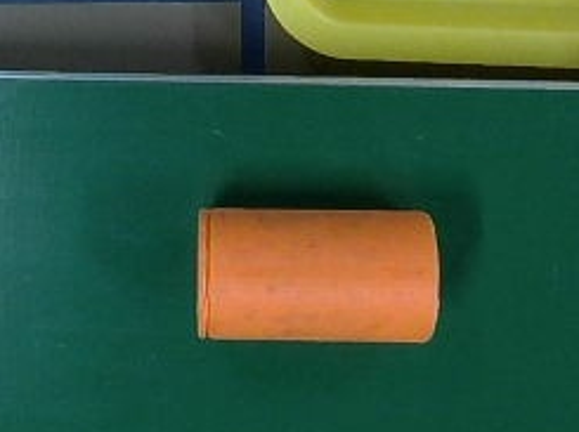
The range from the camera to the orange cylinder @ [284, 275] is 37.0cm.
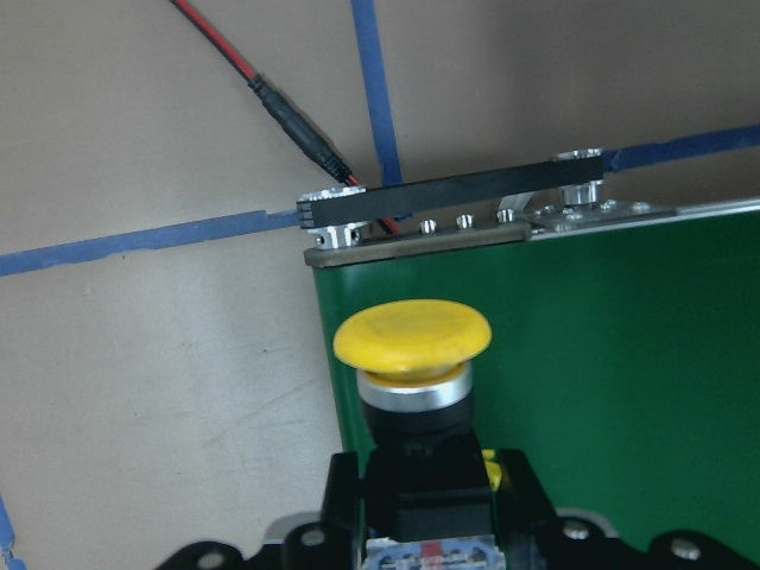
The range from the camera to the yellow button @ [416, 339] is 13.1cm.
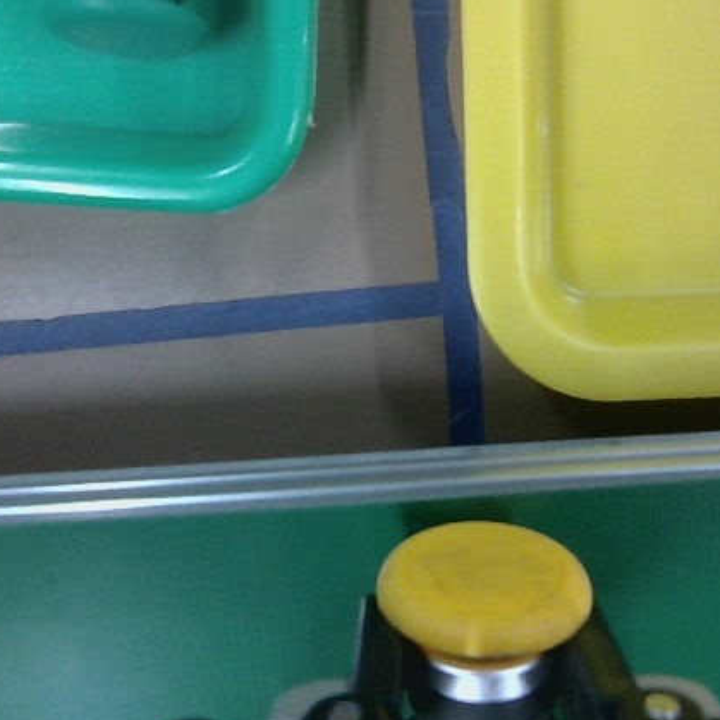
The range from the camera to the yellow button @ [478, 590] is 14.4cm.
